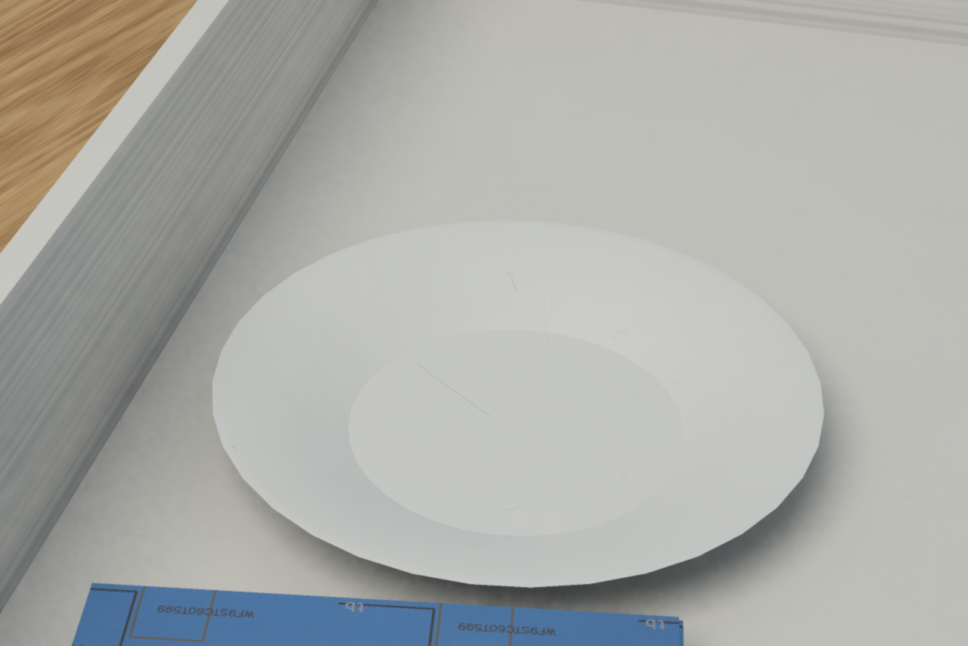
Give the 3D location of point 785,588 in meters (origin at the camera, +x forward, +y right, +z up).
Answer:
(0.486, 0.070, -0.062)

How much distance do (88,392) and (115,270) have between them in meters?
0.031

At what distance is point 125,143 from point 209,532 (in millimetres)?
97

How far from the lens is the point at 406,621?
0.452 m

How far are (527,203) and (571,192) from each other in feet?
0.050

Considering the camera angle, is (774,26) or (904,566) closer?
(904,566)

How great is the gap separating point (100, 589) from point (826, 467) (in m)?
0.184

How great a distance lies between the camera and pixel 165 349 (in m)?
0.559

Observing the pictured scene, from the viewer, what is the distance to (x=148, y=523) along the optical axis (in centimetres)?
50.1

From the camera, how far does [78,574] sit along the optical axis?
485mm

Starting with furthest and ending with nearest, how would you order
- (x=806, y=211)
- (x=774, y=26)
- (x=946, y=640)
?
(x=774, y=26) > (x=806, y=211) > (x=946, y=640)

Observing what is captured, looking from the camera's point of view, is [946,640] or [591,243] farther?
[591,243]

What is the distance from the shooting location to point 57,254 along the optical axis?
47.6cm

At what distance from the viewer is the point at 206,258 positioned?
0.584 m

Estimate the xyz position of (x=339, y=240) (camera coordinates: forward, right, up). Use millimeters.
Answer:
(605, -42, 24)

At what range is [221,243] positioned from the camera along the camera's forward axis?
1.957 feet

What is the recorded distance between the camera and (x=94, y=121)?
66.6 centimetres

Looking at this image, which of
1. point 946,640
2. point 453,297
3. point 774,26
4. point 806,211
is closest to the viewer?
point 946,640

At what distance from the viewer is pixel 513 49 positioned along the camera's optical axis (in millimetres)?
706

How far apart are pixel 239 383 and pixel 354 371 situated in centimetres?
3.6

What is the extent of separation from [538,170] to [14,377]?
22.3 centimetres

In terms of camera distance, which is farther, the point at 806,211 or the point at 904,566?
the point at 806,211

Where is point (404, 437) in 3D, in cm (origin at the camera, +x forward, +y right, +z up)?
(52.3, -2.0, -2.9)
